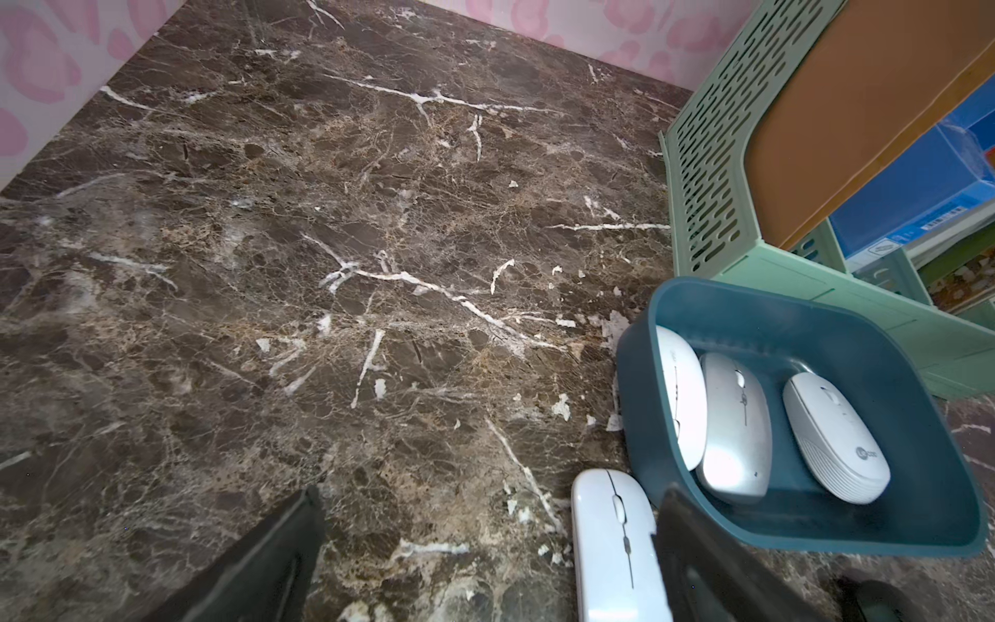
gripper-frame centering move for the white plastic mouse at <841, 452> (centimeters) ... right 27.4; down 12.5
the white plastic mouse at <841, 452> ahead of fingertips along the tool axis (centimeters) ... 13.0
